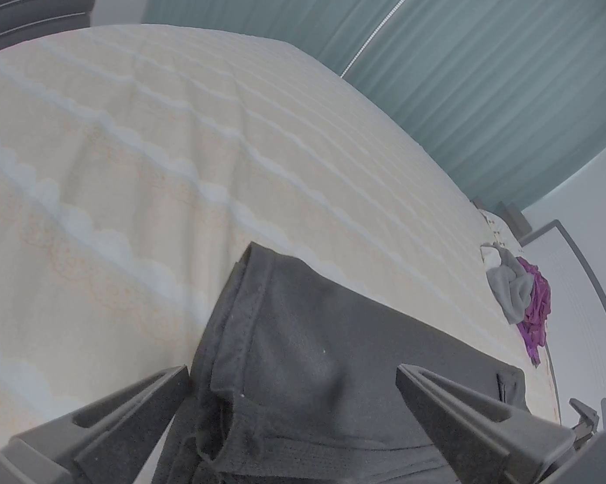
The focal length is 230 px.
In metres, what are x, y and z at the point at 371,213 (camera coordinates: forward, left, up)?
(0.273, -0.084, 0.035)

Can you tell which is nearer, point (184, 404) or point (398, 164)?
point (184, 404)

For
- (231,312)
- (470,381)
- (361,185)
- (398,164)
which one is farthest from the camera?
(398,164)

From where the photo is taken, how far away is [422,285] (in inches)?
9.93

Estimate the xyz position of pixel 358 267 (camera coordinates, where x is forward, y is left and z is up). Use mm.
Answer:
(199, -49, -22)

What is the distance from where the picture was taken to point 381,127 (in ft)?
2.251

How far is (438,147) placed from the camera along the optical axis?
136.7cm

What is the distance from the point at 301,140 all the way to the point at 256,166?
111 mm

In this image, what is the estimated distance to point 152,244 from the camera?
10.9 centimetres

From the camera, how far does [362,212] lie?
0.260m

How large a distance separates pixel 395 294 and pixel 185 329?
0.186 meters

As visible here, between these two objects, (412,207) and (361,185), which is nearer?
(361,185)

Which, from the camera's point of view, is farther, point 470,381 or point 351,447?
point 470,381

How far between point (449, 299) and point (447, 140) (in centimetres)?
150.2

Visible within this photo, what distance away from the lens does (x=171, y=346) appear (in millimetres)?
88

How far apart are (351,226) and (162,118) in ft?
0.675

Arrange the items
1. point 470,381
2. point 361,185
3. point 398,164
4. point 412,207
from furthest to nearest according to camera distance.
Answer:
point 398,164, point 412,207, point 361,185, point 470,381

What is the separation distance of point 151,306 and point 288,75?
1.866ft

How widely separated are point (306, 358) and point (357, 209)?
0.185m

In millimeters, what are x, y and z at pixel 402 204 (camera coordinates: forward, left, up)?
(358, -165, 63)

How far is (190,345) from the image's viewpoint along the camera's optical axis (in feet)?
0.305

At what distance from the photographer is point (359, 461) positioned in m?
0.092

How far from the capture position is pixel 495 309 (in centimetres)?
41.3
